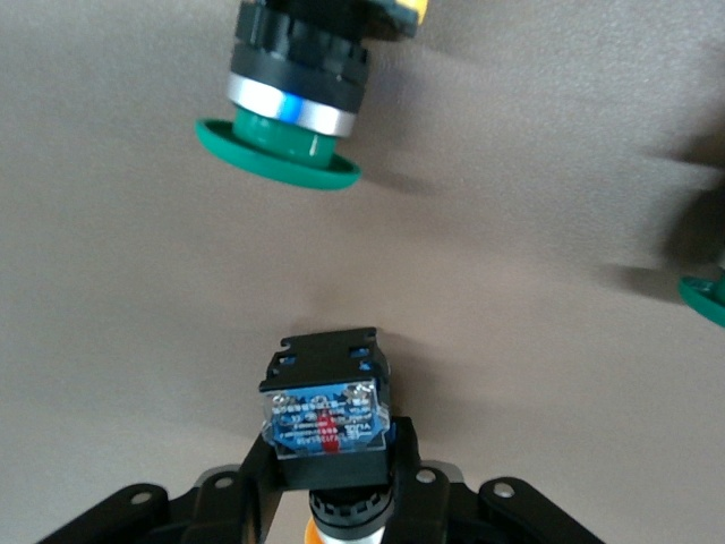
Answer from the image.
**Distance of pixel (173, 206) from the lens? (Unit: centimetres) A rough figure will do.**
13 centimetres

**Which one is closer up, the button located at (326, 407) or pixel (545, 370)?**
the button located at (326, 407)

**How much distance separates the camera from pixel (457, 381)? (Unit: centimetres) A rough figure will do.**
15 centimetres

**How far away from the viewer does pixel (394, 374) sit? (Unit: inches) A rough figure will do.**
6 inches

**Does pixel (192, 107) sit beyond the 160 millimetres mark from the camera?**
no

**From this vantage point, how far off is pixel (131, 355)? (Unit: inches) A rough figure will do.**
6 inches

